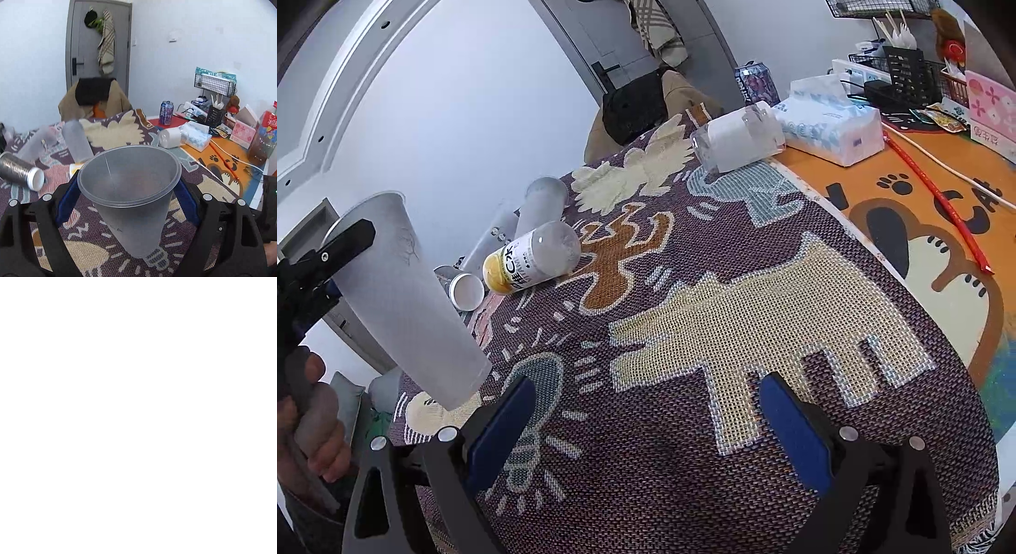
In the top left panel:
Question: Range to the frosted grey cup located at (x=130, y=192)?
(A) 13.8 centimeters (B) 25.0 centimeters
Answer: (A)

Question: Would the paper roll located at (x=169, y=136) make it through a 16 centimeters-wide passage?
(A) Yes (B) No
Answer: (A)

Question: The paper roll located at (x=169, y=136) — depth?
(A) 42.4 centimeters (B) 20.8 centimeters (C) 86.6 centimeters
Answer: (A)

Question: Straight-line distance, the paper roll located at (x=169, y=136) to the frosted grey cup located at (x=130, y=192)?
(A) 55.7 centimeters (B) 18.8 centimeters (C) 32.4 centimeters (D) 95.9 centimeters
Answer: (C)

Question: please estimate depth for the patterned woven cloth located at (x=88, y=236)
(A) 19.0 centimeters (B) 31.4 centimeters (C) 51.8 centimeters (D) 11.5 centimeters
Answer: (A)

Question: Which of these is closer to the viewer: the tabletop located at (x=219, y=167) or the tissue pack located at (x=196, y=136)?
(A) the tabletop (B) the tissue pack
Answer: (A)

